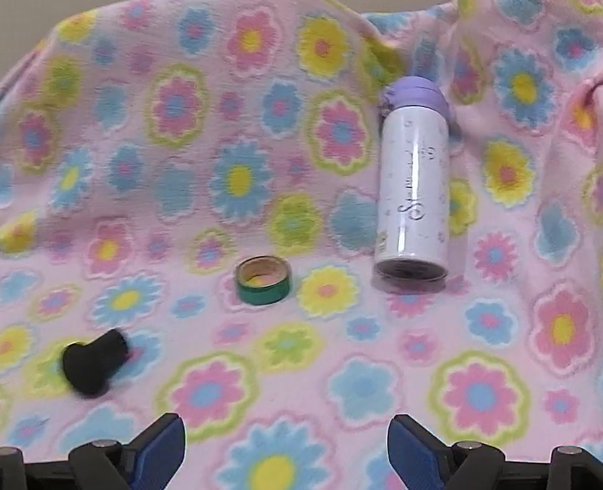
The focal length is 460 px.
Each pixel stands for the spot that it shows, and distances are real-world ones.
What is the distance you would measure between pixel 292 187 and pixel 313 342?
0.154m

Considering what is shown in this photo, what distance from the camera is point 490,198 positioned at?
39.1 centimetres

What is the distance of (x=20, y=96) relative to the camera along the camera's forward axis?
1.384 feet

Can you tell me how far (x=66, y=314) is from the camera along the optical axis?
370 millimetres

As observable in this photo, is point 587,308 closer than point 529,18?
Yes

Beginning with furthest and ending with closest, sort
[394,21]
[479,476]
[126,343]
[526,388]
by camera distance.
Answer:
1. [394,21]
2. [126,343]
3. [526,388]
4. [479,476]

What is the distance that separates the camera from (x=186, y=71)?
0.418m

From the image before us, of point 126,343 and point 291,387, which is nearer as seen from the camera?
point 291,387

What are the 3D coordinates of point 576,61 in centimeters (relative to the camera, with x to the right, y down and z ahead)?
(23.8, -17.0, 32.9)

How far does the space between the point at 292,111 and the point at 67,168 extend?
9.75 inches

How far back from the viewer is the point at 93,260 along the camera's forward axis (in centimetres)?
43.2

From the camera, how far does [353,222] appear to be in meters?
0.409

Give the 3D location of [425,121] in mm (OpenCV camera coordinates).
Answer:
(108, -111, 387)

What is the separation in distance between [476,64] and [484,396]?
0.287 m

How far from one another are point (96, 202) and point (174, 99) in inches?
5.08

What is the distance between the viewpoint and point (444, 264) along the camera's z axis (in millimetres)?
349

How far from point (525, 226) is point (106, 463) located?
0.365 metres

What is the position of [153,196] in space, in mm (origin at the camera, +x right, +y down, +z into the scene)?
(-144, -50, 436)

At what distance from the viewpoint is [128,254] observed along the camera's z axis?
1.422 feet

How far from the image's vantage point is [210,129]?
1.393 feet

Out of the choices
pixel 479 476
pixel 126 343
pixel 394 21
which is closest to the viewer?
pixel 479 476

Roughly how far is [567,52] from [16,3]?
0.601m
